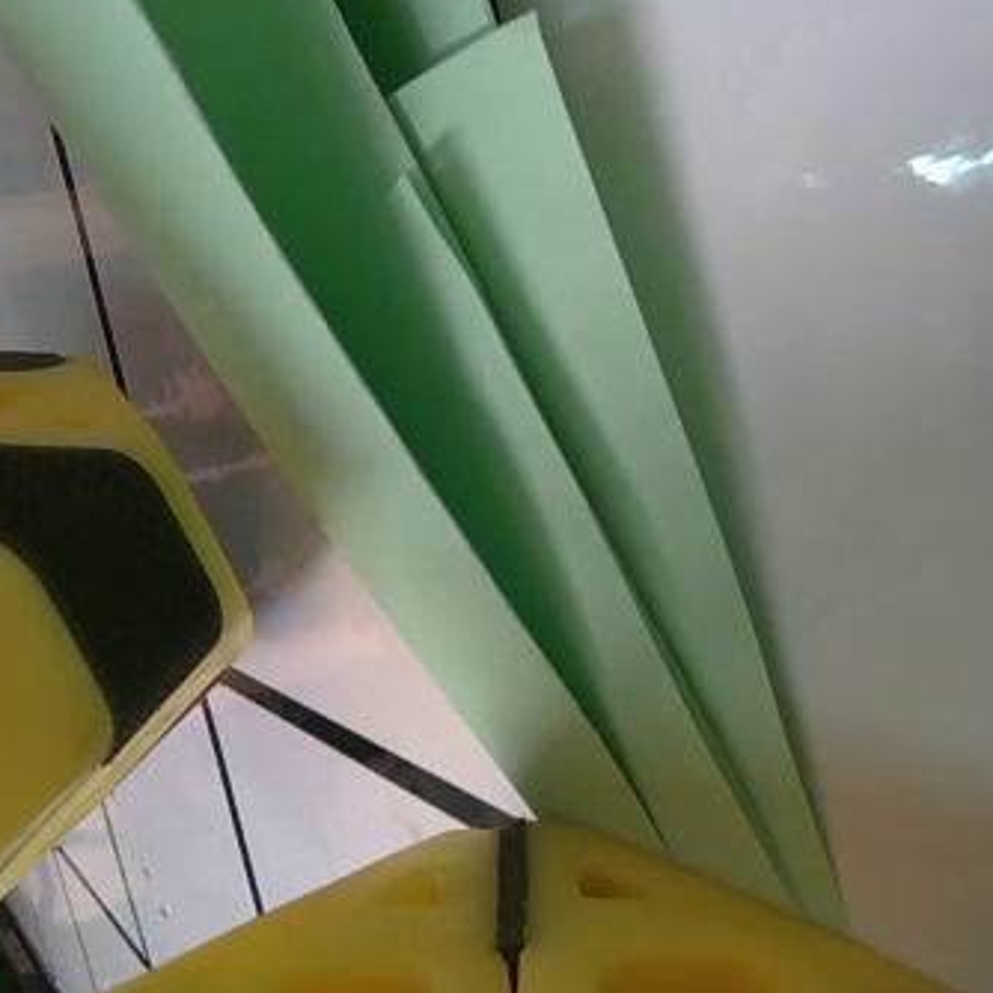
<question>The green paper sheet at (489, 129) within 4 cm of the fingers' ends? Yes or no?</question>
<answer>No</answer>
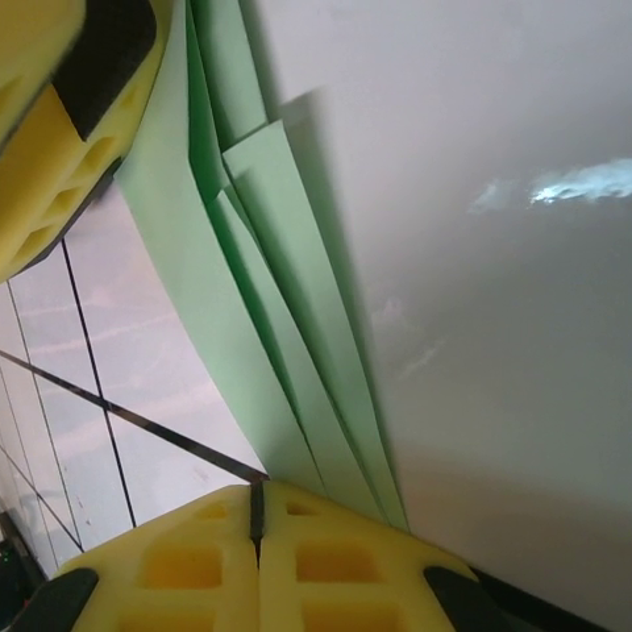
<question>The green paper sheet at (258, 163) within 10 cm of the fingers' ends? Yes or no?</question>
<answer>Yes</answer>
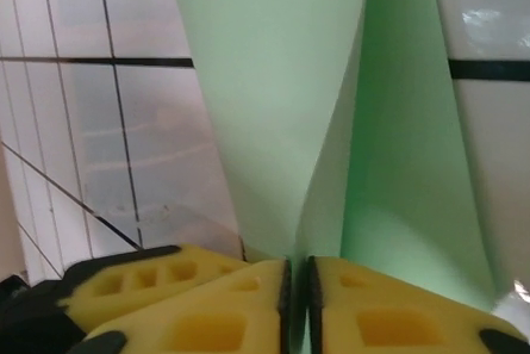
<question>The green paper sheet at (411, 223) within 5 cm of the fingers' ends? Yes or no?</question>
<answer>Yes</answer>
